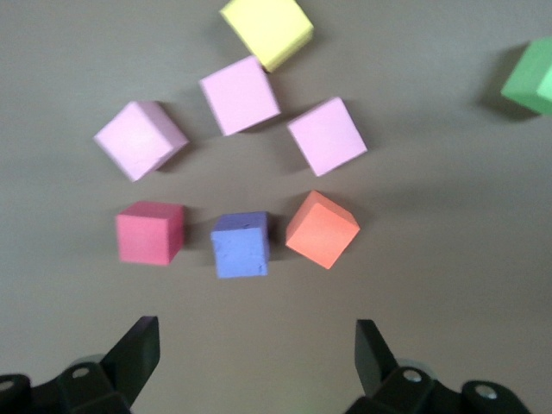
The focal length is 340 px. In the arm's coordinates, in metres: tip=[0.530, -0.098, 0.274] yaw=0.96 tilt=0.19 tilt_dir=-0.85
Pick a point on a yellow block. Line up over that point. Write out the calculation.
Yellow block: pixel (272, 28)
Going straight down, the gripper lands at: (279, 201)
Gap right in the picture ≈ 0.001 m
Gap up in the picture ≈ 0.187 m
Picture right, in the arm's axes = (cos(yaw), sin(yaw)) = (cos(0.96), sin(0.96)) = (0.574, 0.819)
Picture up, in the arm's axes = (-sin(yaw), cos(yaw)) = (-0.819, 0.574)
Move = gap right × picture right + gap up × picture up = 0.001 × (0.574, 0.819) + 0.187 × (-0.819, 0.574) = (-0.153, 0.108) m
New position = tip + move = (0.530, -0.098) + (-0.153, 0.108) = (0.377, 0.010) m
Distance to move = √((-0.153)² + 0.108²) = 0.187 m
Lined up before moving (within 0.02 m)? 0.187 ≥ 0.02, so no
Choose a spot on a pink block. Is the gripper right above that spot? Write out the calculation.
Pink block: pixel (141, 138)
Going straight down, the gripper lands at: (279, 201)
Gap right in the picture ≈ -0.143 m
Gap up in the picture ≈ 0.086 m
Picture right, in the arm's axes = (cos(yaw), sin(yaw)) = (cos(0.96), sin(0.96)) = (0.574, 0.819)
Picture up, in the arm's axes = (-sin(yaw), cos(yaw)) = (-0.819, 0.574)
Move = gap right × picture right + gap up × picture up = -0.143 × (0.574, 0.819) + 0.086 × (-0.819, 0.574) = (-0.153, -0.068) m
New position = tip + move = (0.530, -0.098) + (-0.153, -0.068) = (0.377, -0.166) m
Distance to move = √((-0.153)² + (-0.068)²) = 0.167 m
Lined up (within 0.02 m)? 0.167 ≥ 0.02, so no
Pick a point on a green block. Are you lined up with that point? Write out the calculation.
Green block: pixel (528, 86)
Going straight down, the gripper lands at: (279, 201)
Gap right in the picture ≈ 0.260 m
Gap up in the picture ≈ 0.129 m
Picture right, in the arm's axes = (cos(yaw), sin(yaw)) = (cos(0.96), sin(0.96)) = (0.574, 0.819)
Picture up, in the arm's axes = (-sin(yaw), cos(yaw)) = (-0.819, 0.574)
Move = gap right × picture right + gap up × picture up = 0.260 × (0.574, 0.819) + 0.129 × (-0.819, 0.574) = (0.044, 0.287) m
New position = tip + move = (0.530, -0.098) + (0.044, 0.287) = (0.574, 0.189) m
Distance to move = √(0.044² + 0.287²) = 0.290 m
Lined up (within 0.02 m)? 0.290 ≥ 0.02, so no
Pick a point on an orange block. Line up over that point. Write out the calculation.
Orange block: pixel (323, 228)
Going straight down, the gripper lands at: (279, 201)
Gap right in the picture ≈ 0.051 m
Gap up in the picture ≈ -0.017 m
Picture right, in the arm's axes = (cos(yaw), sin(yaw)) = (cos(0.96), sin(0.96)) = (0.574, 0.819)
Picture up, in the arm's axes = (-sin(yaw), cos(yaw)) = (-0.819, 0.574)
Move = gap right × picture right + gap up × picture up = 0.051 × (0.574, 0.819) + (-0.017) × (-0.819, 0.574) = (0.043, 0.032) m
New position = tip + move = (0.530, -0.098) + (0.043, 0.032) = (0.573, -0.066) m
Distance to move = √(0.043² + 0.032²) = 0.054 m
Lined up before moving (within 0.02 m)? 0.054 ≥ 0.02, so no
